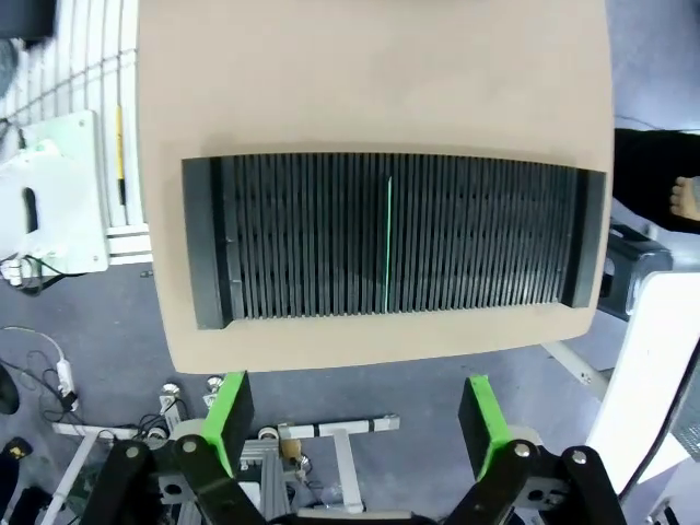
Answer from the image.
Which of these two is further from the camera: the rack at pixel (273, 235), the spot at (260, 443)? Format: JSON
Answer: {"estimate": "spot at (260, 443)"}
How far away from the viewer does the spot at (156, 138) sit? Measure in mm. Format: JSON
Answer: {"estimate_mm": 371}
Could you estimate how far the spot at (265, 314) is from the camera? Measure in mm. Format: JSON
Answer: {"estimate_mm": 427}
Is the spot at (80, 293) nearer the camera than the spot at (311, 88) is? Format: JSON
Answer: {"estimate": false}
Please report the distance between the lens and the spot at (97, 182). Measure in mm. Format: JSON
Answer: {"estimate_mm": 489}
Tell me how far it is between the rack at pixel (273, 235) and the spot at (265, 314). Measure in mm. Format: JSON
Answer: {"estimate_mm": 89}
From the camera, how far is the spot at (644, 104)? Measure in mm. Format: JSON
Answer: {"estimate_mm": 1353}
